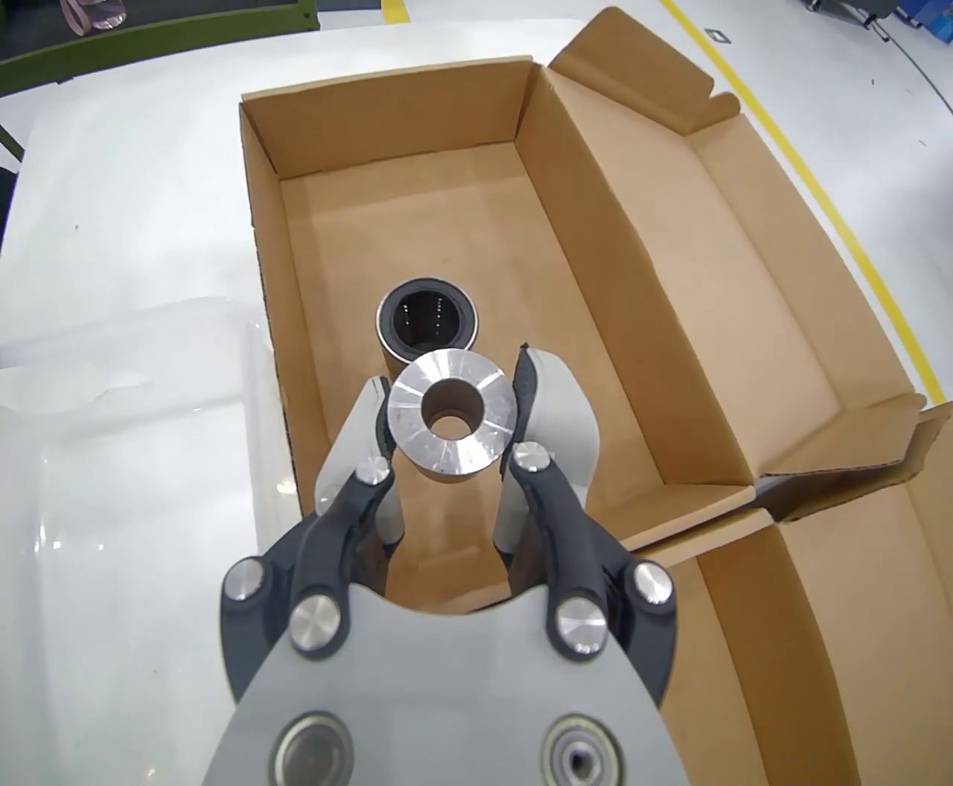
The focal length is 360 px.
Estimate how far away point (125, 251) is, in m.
0.25
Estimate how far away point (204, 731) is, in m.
0.17
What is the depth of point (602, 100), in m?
0.27
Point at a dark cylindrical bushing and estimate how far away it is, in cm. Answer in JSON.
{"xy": [424, 322], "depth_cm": 20.0}
